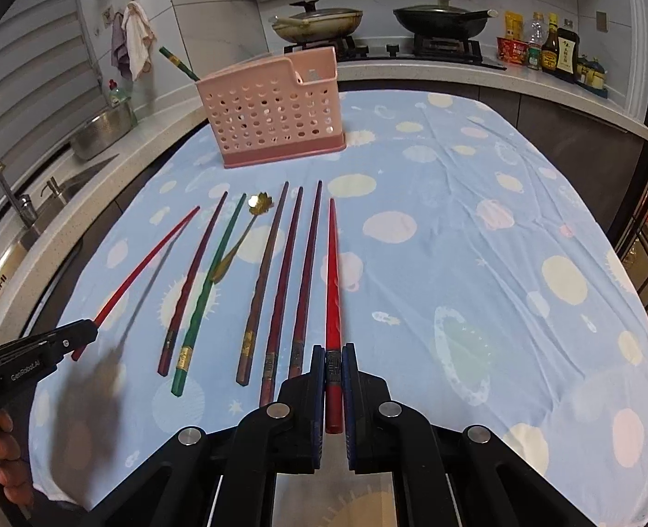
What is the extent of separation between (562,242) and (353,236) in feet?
0.69

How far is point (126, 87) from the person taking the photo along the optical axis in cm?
71.8

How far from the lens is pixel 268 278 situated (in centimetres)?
23.4

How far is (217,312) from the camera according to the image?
0.720ft

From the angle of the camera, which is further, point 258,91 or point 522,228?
point 258,91

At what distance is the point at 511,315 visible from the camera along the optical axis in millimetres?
173

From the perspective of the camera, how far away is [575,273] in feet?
0.60

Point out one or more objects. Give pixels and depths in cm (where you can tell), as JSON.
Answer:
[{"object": "stove", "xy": [448, 48]}, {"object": "green chopstick", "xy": [178, 64], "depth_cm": 26.9}]

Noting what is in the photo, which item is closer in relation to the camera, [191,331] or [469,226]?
[191,331]

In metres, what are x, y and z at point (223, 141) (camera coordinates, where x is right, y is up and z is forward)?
(-0.146, 0.179, 0.372)

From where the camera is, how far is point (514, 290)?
18.6 centimetres

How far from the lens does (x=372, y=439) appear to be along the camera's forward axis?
0.199 ft

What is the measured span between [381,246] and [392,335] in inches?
3.29

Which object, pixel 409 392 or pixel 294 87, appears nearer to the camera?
pixel 409 392

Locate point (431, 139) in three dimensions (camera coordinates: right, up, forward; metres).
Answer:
(0.154, 0.183, 0.369)

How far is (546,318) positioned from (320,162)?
310 mm

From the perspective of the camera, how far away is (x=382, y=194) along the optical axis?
28.8 centimetres

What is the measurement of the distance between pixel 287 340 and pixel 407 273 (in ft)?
0.34
